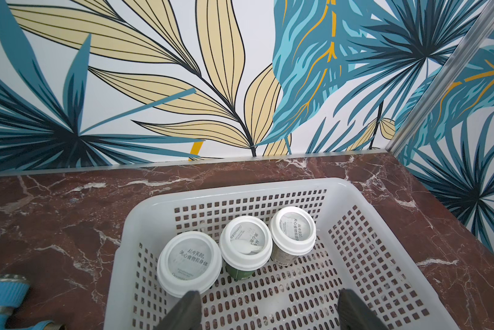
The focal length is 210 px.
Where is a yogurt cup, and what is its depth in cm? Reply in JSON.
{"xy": [292, 225], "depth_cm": 31.6}
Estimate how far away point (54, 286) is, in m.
0.262
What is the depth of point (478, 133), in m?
0.546
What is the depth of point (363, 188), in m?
0.542
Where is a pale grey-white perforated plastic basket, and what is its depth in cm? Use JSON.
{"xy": [270, 316], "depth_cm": 29.1}
